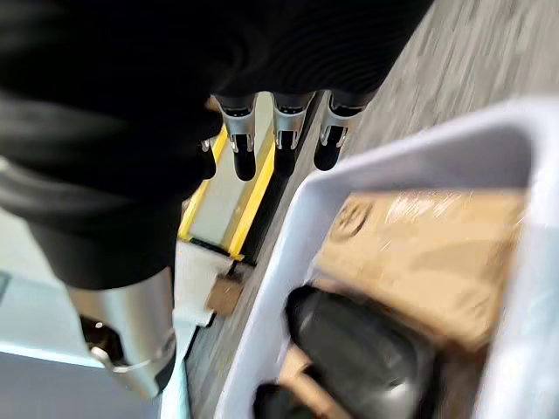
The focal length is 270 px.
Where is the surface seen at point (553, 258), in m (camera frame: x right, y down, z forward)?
(0.188, 0.023, 0.178)

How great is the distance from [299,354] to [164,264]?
1.402 feet

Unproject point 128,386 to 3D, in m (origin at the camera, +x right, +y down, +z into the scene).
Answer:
(-0.043, 0.051, 0.086)

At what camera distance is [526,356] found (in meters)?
0.17

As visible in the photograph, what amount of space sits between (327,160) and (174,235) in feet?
0.46

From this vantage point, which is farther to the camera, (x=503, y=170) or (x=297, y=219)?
(x=297, y=219)

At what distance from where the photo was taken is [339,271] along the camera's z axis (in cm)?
38.4

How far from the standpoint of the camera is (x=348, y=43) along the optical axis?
0.07 metres

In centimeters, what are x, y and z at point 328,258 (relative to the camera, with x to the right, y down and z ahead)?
(9.3, 5.4, 41.1)

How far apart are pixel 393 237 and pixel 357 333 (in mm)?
129

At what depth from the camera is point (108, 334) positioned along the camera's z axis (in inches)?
2.69

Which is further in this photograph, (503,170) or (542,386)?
(503,170)

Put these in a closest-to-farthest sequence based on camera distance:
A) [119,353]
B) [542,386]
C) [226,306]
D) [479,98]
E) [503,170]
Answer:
[119,353], [542,386], [503,170], [479,98], [226,306]

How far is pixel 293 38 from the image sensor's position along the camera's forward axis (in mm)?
68

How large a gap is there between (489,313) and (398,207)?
0.497 feet

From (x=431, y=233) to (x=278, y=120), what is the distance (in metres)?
0.22

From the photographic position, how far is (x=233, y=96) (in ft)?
0.36

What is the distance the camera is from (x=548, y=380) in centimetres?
17.0

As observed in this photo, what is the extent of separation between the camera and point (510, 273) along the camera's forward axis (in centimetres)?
21.8

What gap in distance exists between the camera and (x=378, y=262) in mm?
335

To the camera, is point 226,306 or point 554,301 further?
point 226,306

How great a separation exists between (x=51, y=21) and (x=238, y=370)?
55.2 cm

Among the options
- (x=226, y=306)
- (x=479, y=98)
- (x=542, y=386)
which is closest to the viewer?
(x=542, y=386)
